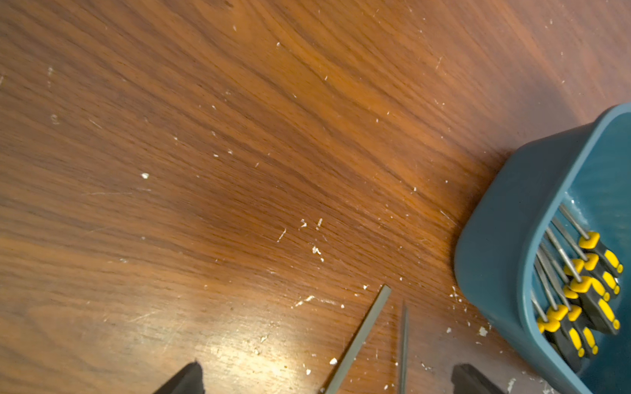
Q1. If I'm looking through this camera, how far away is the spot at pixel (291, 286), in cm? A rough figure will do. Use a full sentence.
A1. Measured from the camera, the spot at pixel (291, 286) is 16 cm away.

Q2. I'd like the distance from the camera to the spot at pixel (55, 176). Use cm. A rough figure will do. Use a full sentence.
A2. The depth of the spot at pixel (55, 176) is 13 cm.

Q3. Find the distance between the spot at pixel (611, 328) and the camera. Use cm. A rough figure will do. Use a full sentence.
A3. The depth of the spot at pixel (611, 328) is 22 cm.

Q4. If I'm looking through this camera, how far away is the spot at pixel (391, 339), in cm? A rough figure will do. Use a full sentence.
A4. From the lens, the spot at pixel (391, 339) is about 19 cm away.

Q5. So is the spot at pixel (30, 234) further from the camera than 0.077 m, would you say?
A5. Yes.

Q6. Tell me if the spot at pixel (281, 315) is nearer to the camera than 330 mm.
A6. Yes.

